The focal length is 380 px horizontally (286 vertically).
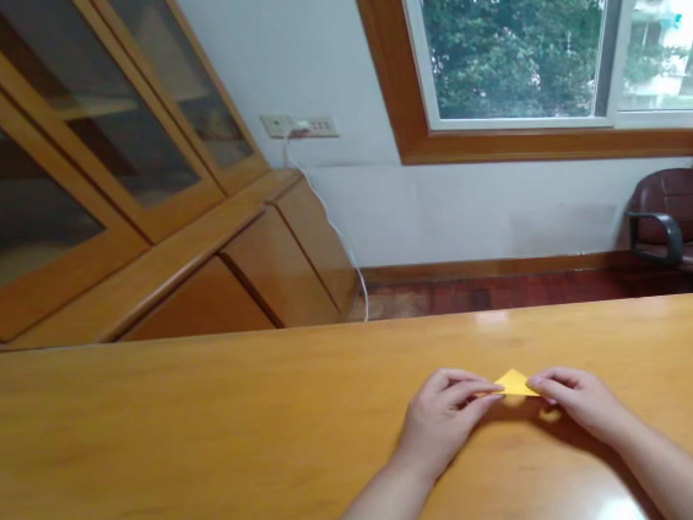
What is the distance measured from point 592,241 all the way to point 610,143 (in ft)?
1.924

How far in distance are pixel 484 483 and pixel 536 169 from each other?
5.504 feet

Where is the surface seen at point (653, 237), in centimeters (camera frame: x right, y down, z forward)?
(109.3, -16.7, 120.6)

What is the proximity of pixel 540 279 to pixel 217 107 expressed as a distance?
4.773 feet

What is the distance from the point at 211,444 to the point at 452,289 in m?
1.563

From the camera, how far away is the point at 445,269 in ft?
6.728

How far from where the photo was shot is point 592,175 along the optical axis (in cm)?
156.5

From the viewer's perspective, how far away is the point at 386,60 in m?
1.533

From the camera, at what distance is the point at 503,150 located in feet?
5.241

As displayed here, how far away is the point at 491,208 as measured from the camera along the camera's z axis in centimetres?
176.9

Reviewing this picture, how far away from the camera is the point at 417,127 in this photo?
5.352 ft

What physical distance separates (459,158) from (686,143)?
972 millimetres

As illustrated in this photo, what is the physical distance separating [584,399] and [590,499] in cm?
12.9

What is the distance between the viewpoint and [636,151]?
1440 millimetres

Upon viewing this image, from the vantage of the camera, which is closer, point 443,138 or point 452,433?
point 452,433

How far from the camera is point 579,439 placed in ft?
1.118

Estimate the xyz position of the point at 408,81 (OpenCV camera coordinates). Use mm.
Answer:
(227, -818, 1549)

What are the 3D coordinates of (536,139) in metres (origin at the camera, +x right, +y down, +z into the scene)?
(0.719, -0.673, 1.538)

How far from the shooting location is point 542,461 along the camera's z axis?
334 millimetres
